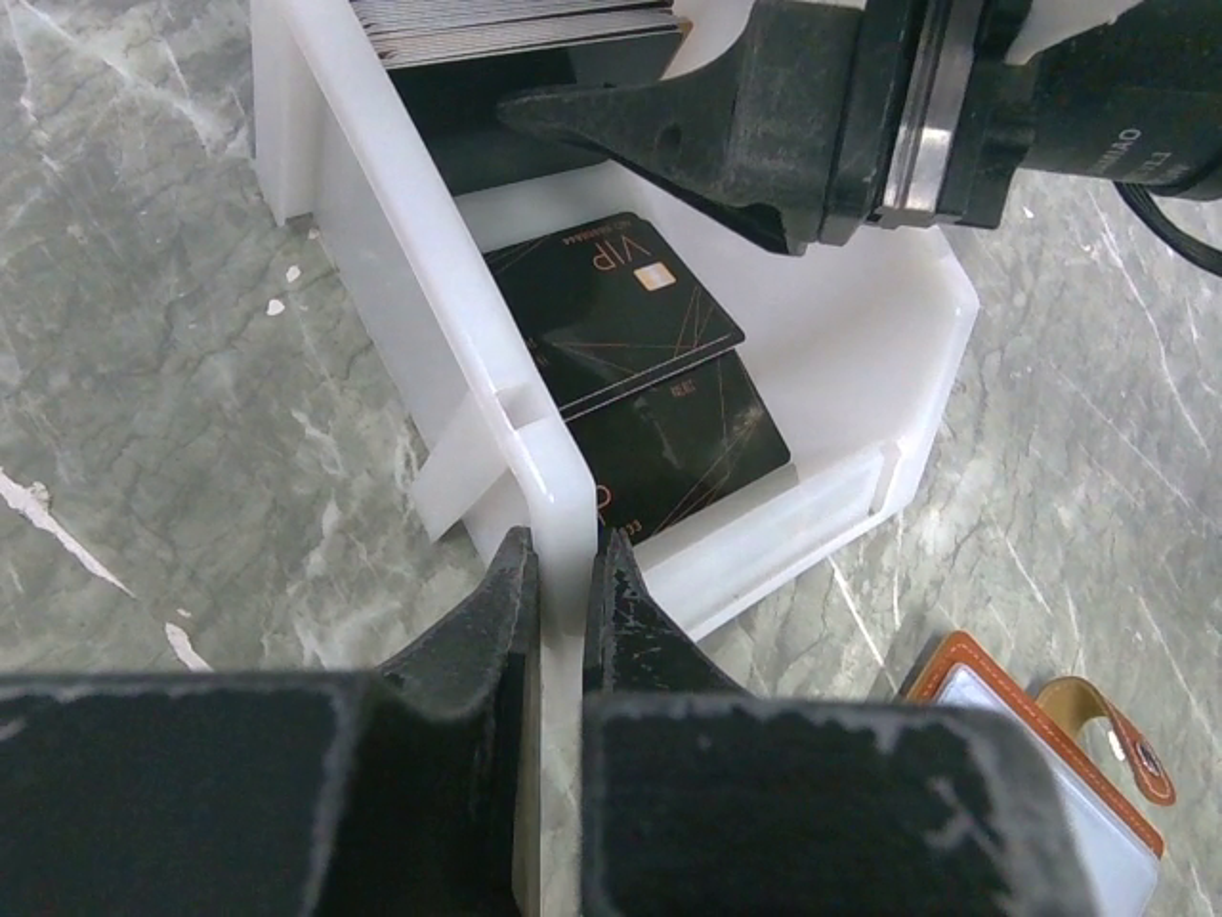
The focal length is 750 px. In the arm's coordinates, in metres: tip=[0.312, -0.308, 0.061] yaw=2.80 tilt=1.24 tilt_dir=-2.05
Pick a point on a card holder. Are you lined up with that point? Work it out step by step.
Card holder: at (1117, 841)
Going straight down, the gripper lands at: (541, 597)
Error right in the picture ~ -0.023 m (as if seen from straight overhead; perspective puts the point's pixel right of the landing spot)
Error up in the picture ~ -0.036 m
Picture right, in the arm's axes = (cos(yaw), sin(yaw)) = (cos(2.80), sin(2.80)) = (-0.942, 0.335)
Picture up, in the arm's axes = (-sin(yaw), cos(yaw)) = (-0.335, -0.942)
Move = error right * picture right + error up * picture up = -0.023 * (-0.942, 0.335) + (-0.036) * (-0.335, -0.942) = (0.034, 0.026) m
Goal = tip + move = (0.312, -0.308) + (0.034, 0.026) = (0.346, -0.282) m
Length of the move = sqrt(0.034**2 + 0.026**2) = 0.043 m
Lined up (within 0.02 m)? 0.043 >= 0.02, so no
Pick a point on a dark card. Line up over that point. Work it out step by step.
Dark card: at (613, 314)
Going straight down, the gripper lands at: (541, 597)
Error right in the picture ~ 0.013 m
Error up in the picture ~ 0.078 m
Picture right, in the arm's axes = (cos(yaw), sin(yaw)) = (cos(2.80), sin(2.80)) = (-0.942, 0.335)
Picture up, in the arm's axes = (-sin(yaw), cos(yaw)) = (-0.335, -0.942)
Move = error right * picture right + error up * picture up = 0.013 * (-0.942, 0.335) + 0.078 * (-0.335, -0.942) = (-0.038, -0.069) m
Goal = tip + move = (0.312, -0.308) + (-0.038, -0.069) = (0.274, -0.377) m
Length of the move = sqrt((-0.038)**2 + (-0.069)**2) = 0.079 m
Lined up already (within 0.02 m)? 0.079 >= 0.02, so no
